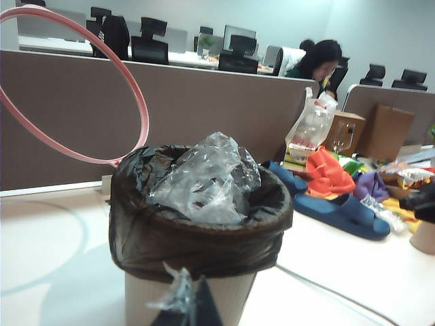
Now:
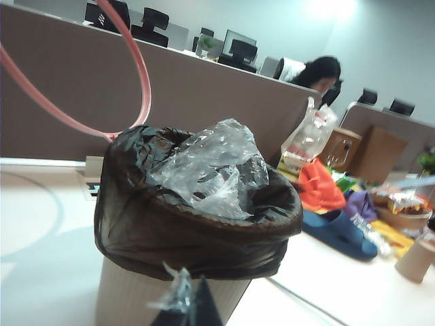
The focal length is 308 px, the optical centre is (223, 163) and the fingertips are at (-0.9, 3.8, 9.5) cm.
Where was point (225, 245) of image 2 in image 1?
[220, 248]
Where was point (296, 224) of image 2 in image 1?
[284, 221]
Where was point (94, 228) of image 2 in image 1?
[110, 247]
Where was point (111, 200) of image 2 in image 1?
[120, 221]
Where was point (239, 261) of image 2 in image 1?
[237, 260]
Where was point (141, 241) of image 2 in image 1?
[149, 253]
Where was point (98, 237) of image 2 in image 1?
[114, 254]
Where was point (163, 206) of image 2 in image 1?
[162, 222]
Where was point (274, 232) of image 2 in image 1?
[262, 231]
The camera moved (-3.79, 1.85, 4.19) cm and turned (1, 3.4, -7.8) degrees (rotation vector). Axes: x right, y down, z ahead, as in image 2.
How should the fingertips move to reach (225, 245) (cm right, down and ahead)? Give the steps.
In image 1: (220, 248)
Lens distortion: small
Corrected for the turn = (220, 248) rotated by (-1, -3.4, 7.8) degrees = (190, 252)
Parallax in x = 190 - 225 = -35 px
Pixels from centre = 190 - 223 = -33 px
Depth = (focal length * move right - pixels from centre * move ahead) / parallax = (308 * (-3.79) - (-33) * 4.19) / (-35) = (-1167.32 - (-138.27)) / (-35) = -1029.05 / (-35) = 29.4 cm
Right of the camera = (x - centre x) * depth / focal length = (225 - 223) * 29.4 / 308 = 0.2 cm
Down from the camera = (y - centre y) * depth / focal length = (245 - 163) * 29.4 / 308 = 7.8 cm
From the fingertips = (right, down, depth) - fingertips = (0.2, 7.8, 29.4) - (-0.9, 3.8, 9.5) = (1.1, 4.0, 19.9) cm
Between the fingers? no
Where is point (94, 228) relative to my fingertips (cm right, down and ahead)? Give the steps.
In image 1: (110, 247)
Lens distortion: small
Corrected for the turn = (110, 247) rotated by (-1, -3.4, 7.8) degrees = (77, 237)
Parallax in x = 77 - 94 = -17 px
Pixels from centre = 77 - 223 = -146 px
Depth = (focal length * move right - pixels from centre * move ahead) / parallax = (308 * (-3.79) - (-146) * 4.19) / (-17) = (-1167.32 - (-611.74)) / (-17) = -555.58 / (-17) = 32.7 cm
Right of the camera ~ -13.6 cm
Down from the camera ~ 6.8 cm
From the fingertips = (right, down, depth) - fingertips = (-13.6, 6.8, 32.7) - (-0.9, 3.8, 9.5) = (-12.7, 3.0, 23.2) cm
Between the fingers? no
